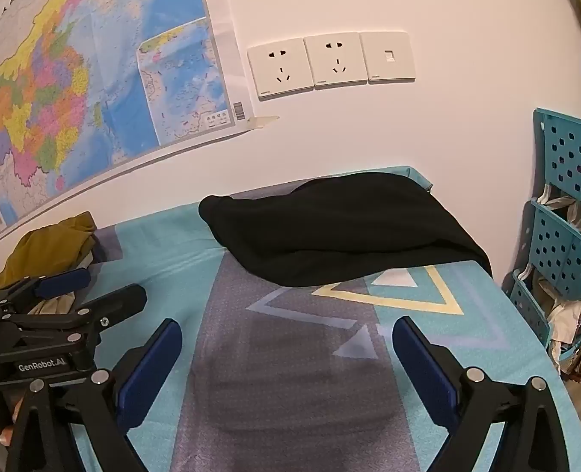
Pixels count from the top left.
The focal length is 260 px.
[INFO] the spot at pixel (233,185) depth beyond the sheet at (285,399): 256 millimetres
[INFO] distance camera to the spot at pixel (134,163): 390 millimetres
[INFO] lens-to-spot at pixel (206,71) distance: 326 millimetres
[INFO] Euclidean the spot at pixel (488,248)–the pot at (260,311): not in frame
